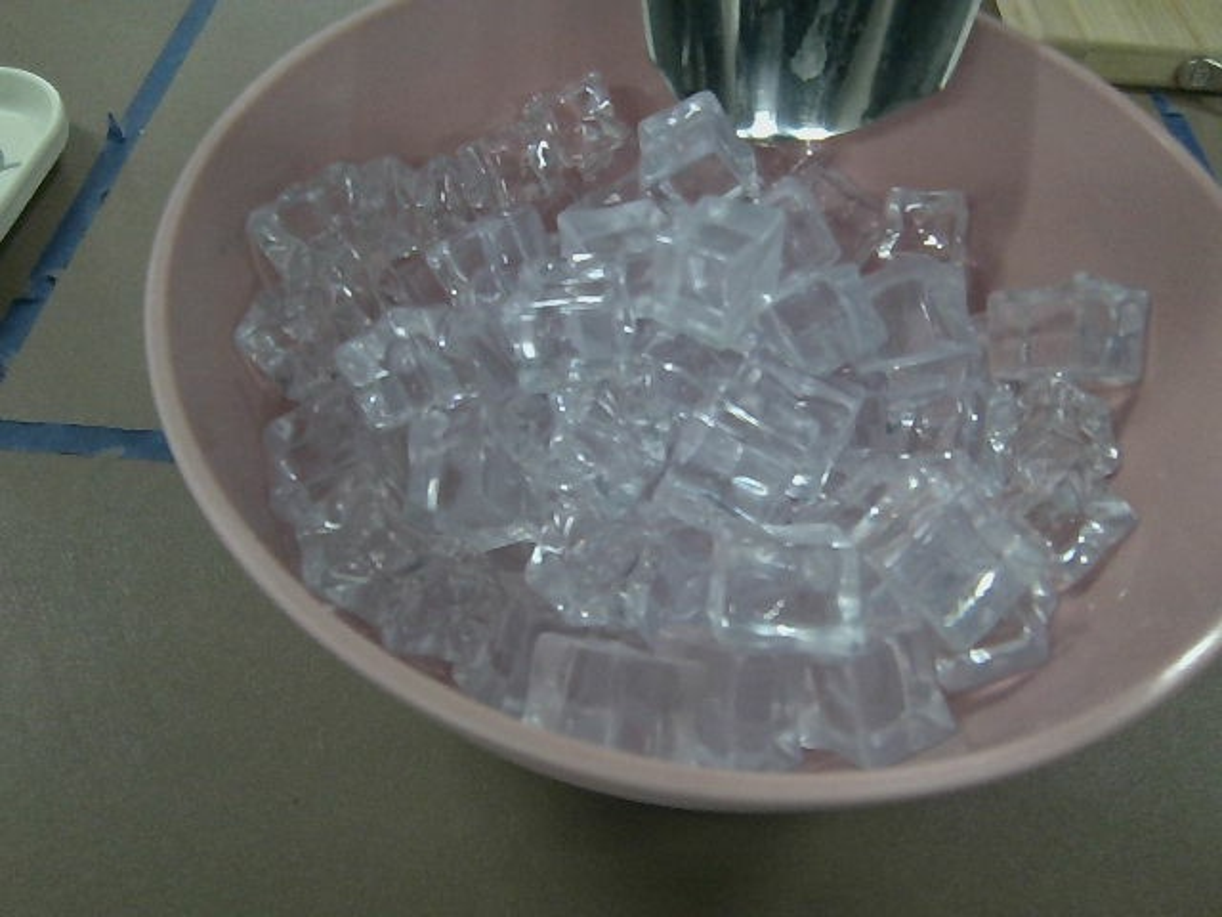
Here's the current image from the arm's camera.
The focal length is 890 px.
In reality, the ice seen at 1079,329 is 2.1 cm wide.
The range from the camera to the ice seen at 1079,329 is 19.4 cm.
